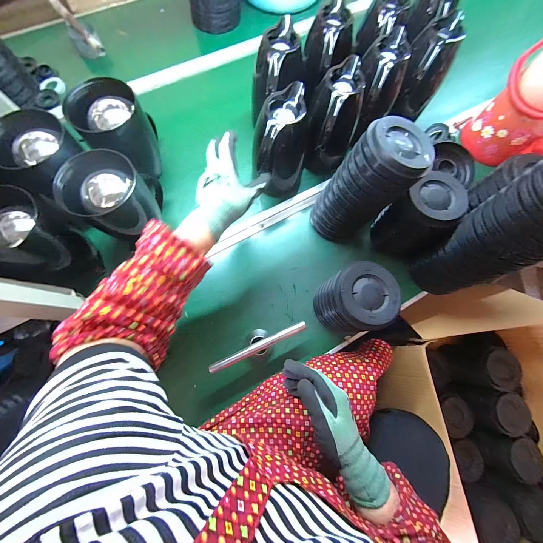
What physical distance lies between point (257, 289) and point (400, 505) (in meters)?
0.41

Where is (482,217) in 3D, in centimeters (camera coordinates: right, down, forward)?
(34.6, -8.9, 38.1)

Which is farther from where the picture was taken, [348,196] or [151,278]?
[348,196]

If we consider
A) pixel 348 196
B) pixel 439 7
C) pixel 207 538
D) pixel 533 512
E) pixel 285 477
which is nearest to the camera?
pixel 207 538

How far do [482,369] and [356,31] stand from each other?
1.02m

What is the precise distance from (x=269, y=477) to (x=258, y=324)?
1.002 feet

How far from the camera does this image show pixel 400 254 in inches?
21.89

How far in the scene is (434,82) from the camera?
578 millimetres

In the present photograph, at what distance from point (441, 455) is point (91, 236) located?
83.1 cm

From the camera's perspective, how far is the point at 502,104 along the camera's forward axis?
571 millimetres

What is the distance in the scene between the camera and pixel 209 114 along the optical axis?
0.80m

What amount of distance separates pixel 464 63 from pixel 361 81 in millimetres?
713

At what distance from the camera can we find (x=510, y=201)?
33.7 centimetres

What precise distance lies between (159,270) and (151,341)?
0.303ft

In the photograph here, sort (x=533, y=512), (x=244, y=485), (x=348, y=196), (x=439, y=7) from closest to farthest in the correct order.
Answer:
(x=244, y=485) < (x=348, y=196) < (x=439, y=7) < (x=533, y=512)

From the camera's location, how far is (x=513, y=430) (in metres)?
0.68

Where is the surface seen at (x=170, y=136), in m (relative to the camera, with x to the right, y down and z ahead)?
(-0.338, -0.453, 0.779)

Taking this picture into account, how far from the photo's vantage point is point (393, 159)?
35.9 centimetres

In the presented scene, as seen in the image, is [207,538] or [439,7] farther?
[439,7]

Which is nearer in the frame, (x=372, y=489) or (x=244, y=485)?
(x=244, y=485)

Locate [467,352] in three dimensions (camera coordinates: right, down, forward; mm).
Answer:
(612, 251, 723)

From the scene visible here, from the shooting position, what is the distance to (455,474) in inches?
19.89

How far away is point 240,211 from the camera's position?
367mm
